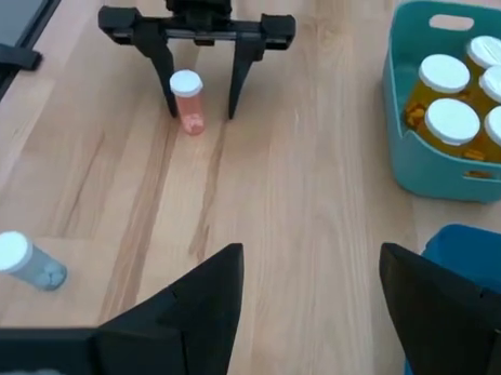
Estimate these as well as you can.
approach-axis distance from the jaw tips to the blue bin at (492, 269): 6.0 inches
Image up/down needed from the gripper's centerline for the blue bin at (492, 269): down
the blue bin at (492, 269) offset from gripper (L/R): right: 6.6 inches
